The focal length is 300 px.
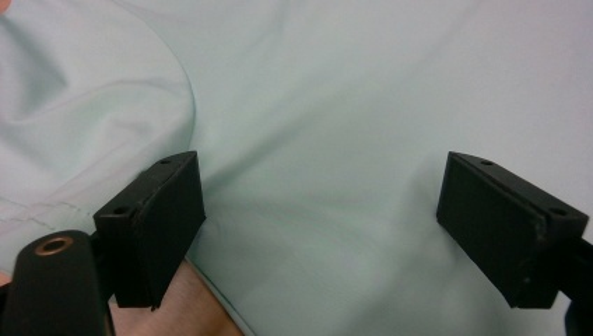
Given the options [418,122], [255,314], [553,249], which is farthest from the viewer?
[418,122]

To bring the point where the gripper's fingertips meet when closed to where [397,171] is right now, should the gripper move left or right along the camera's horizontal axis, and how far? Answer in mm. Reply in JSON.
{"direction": "right", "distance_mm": 35}

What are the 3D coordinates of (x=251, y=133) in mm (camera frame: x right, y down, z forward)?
(-21, -16, 138)

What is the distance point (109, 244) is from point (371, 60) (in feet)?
0.441

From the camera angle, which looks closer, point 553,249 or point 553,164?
point 553,249

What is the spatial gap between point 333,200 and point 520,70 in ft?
0.382

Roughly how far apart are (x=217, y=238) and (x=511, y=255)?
10.1cm

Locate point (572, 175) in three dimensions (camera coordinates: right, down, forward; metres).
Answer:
(0.119, 0.003, 0.130)

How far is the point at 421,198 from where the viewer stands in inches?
5.18

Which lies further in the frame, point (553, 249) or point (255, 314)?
point (255, 314)

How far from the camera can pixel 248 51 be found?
15.3 centimetres

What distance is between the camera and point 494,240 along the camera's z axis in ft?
0.263

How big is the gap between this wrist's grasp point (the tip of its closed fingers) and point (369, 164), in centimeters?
3.3

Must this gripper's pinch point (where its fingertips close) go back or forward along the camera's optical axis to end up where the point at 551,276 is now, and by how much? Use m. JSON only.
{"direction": "back", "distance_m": 0.042}

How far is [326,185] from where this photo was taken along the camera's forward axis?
0.132 meters

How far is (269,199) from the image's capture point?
0.131 metres

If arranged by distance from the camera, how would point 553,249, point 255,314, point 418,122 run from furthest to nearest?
point 418,122
point 255,314
point 553,249

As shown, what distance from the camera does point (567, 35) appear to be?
0.155m

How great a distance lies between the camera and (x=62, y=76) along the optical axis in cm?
14.8

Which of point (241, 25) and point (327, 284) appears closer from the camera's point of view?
point (327, 284)

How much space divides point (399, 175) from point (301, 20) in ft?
0.307

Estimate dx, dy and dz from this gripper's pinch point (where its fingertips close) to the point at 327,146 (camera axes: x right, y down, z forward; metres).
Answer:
(0.004, -0.012, 0.026)

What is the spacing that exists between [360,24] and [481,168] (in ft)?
0.344

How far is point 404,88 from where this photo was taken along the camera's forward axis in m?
0.147

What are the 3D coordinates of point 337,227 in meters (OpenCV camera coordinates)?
(0.017, 0.025, 0.127)

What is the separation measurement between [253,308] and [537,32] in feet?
0.635

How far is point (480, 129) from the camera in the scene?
14.2 cm
